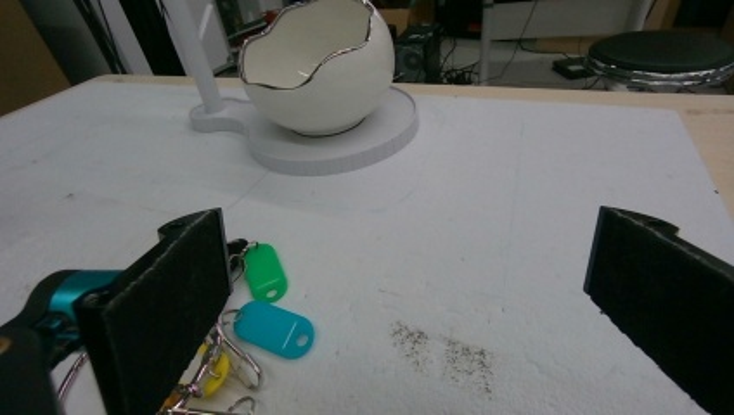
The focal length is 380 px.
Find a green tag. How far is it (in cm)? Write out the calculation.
Pixel: (263, 272)
Endpoints: (246, 280), (281, 266)
Size in the image = √((281 - 246)² + (280 - 266)²) = 38 px
Actual size ≈ 2.2 cm
Distance = focal length · actual size / size in the image = 380 · 2.2 / 38 = 22.0 cm
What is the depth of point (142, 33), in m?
1.242
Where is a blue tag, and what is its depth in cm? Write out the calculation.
Pixel: (270, 327)
Endpoints: (267, 348), (282, 310)
Size in the image = √((282 - 267)² + (348 - 310)²) = 41 px
Actual size ≈ 2.0 cm
Distance = focal length · actual size / size in the image = 380 · 2.0 / 41 = 18.5 cm
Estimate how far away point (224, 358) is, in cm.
17.7
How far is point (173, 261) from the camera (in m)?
0.071
